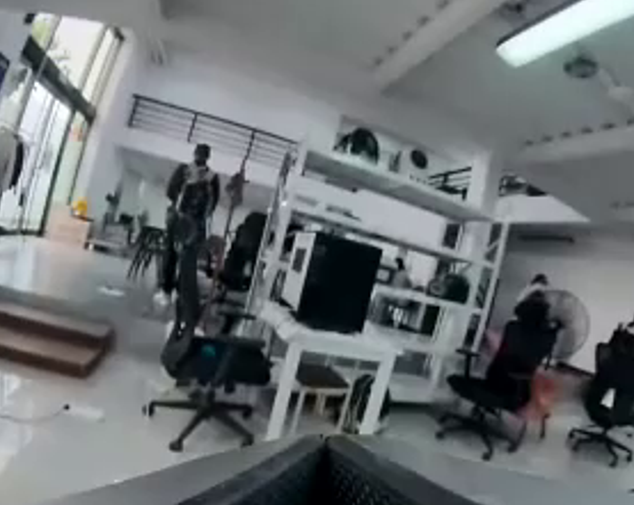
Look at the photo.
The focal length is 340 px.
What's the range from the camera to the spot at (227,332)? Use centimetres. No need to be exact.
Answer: Roughly 202 centimetres from the viewpoint.
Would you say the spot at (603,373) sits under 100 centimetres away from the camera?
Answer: No.
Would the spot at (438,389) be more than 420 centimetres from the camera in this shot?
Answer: No.
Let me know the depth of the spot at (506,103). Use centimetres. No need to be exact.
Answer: Depth: 277 centimetres.
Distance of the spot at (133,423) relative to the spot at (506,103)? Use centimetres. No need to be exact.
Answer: I'd say 368 centimetres.
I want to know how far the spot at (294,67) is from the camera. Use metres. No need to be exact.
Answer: Roughly 2.80 metres from the viewpoint.
